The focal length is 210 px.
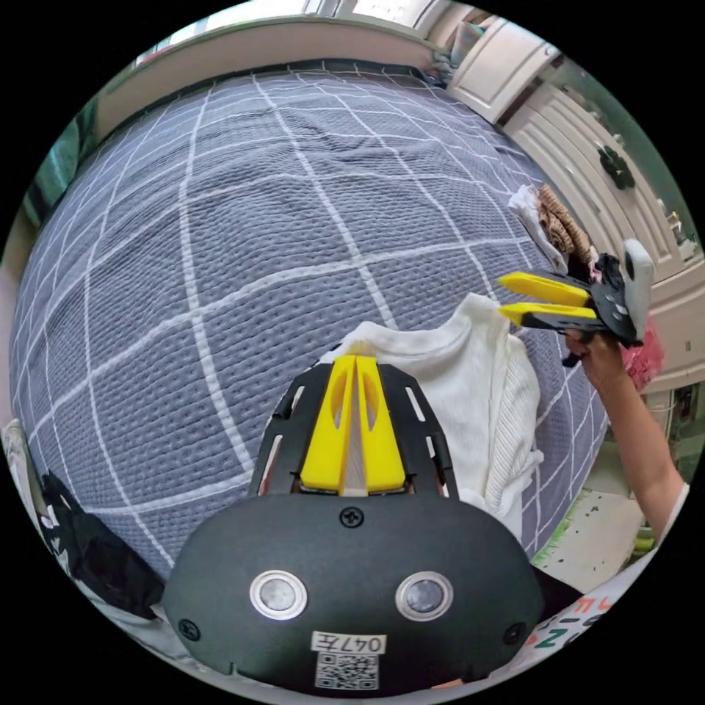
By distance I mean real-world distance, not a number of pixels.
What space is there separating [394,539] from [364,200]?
1.022 feet

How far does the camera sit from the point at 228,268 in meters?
0.163

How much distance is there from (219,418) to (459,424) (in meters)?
0.235

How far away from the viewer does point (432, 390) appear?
0.201m

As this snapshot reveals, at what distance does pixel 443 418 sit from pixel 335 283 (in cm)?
17.5

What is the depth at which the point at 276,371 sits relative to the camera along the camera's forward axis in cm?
16.3

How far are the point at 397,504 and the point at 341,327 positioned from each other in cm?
15.4

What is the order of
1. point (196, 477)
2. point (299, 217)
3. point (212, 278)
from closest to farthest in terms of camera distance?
1. point (196, 477)
2. point (212, 278)
3. point (299, 217)

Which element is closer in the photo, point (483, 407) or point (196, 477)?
point (196, 477)

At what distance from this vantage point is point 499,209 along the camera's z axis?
0.290 meters

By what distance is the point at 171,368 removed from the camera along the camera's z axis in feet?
0.450

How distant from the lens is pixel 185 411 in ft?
0.446

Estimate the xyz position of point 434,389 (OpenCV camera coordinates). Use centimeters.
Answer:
(8.1, 3.3, 20.2)

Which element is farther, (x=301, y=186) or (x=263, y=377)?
(x=301, y=186)

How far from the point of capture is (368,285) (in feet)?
0.661

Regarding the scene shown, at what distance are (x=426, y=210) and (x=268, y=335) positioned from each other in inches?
10.81

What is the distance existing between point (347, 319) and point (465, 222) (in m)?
0.263

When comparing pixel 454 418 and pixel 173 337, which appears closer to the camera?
pixel 173 337

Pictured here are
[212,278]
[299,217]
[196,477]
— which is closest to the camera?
[196,477]

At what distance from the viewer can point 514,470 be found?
19.8 cm

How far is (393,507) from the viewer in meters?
0.048

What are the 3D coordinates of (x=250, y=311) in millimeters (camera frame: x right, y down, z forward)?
(-92, -41, 164)

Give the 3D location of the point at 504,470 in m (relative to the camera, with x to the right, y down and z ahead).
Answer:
(0.184, 0.139, 0.191)
